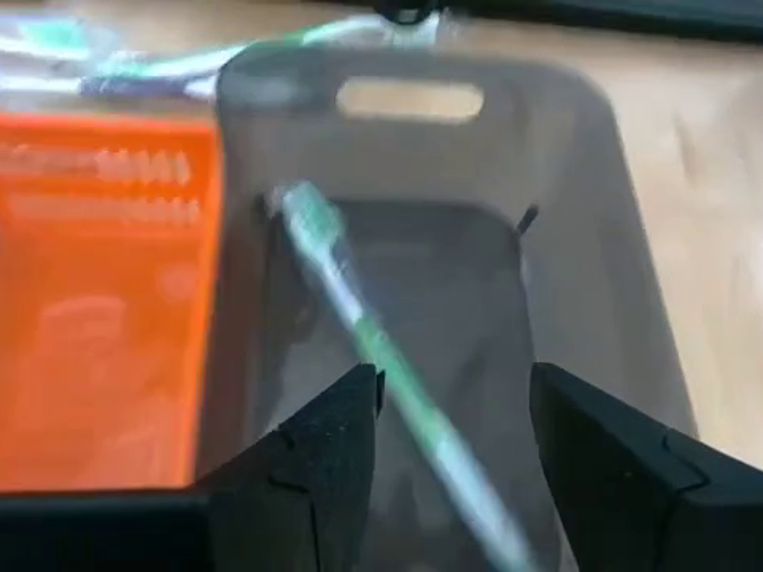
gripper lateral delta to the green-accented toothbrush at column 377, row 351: left: 2.1 cm
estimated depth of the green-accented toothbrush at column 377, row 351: 20.8 cm
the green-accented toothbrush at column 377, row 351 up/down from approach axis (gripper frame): down: 3.9 cm
